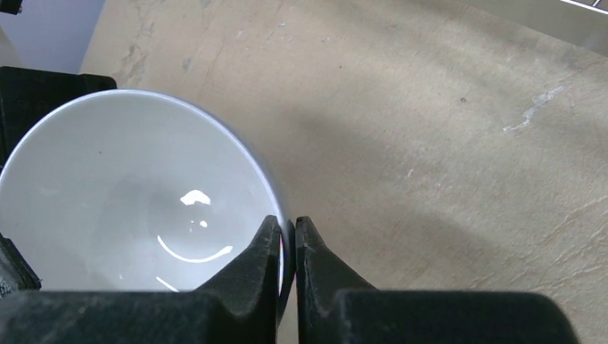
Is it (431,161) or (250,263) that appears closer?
(250,263)

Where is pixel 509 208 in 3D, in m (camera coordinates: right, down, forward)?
(0.097, 0.017, 0.184)

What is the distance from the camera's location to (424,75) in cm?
22.8

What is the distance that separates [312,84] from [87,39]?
0.558 m

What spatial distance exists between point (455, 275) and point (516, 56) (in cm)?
11.4

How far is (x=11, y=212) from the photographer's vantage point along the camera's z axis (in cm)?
14.3

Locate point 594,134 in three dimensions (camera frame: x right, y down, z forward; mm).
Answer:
(125, -16, 169)

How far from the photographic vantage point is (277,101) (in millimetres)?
304

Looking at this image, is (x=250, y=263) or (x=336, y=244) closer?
(x=250, y=263)

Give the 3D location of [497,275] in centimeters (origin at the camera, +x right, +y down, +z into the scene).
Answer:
(9.0, 4.8, 18.1)

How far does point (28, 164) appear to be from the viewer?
141mm

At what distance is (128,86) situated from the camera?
0.498 metres

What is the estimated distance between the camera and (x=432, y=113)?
0.219 m

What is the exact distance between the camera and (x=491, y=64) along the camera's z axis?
20.4 cm

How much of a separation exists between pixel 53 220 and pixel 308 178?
15.6 centimetres

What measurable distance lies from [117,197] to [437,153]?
162 millimetres

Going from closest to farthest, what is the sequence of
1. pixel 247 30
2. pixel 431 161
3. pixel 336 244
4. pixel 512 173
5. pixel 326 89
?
pixel 512 173 → pixel 431 161 → pixel 336 244 → pixel 326 89 → pixel 247 30

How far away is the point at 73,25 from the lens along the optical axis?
25.04 inches

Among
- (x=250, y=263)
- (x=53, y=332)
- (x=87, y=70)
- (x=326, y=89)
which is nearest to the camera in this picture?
(x=53, y=332)

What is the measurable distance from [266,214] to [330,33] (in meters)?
0.177

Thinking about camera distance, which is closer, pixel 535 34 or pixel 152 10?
pixel 535 34

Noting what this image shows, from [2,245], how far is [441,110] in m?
0.211

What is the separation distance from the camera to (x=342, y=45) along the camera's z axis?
273 mm
